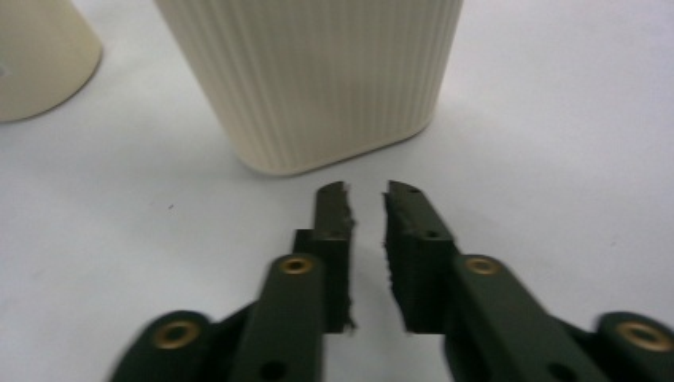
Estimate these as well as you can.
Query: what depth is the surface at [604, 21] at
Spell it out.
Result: nineteen centimetres
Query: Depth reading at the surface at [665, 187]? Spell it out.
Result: fourteen centimetres
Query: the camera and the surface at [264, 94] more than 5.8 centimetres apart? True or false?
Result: true
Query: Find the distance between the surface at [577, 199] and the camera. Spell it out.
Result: fourteen centimetres
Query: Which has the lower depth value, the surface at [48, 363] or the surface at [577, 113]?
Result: the surface at [48, 363]
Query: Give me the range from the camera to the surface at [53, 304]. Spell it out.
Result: thirteen centimetres
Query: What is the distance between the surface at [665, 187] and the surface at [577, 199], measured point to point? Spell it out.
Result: four centimetres
